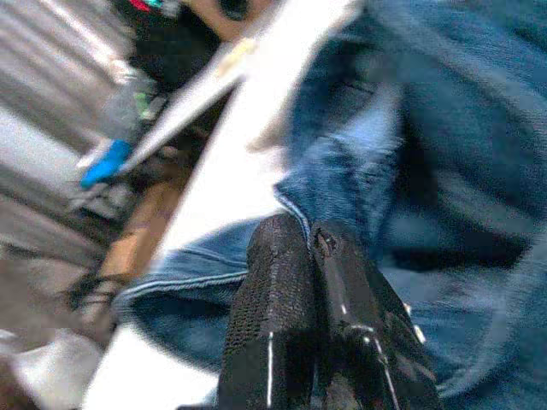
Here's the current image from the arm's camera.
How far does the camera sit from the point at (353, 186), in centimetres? Measured from the camera, the point at (353, 186) is 11.6 cm away.
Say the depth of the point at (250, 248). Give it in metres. The range from the camera to the point at (250, 248) is 0.078 m.
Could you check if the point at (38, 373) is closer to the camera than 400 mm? No
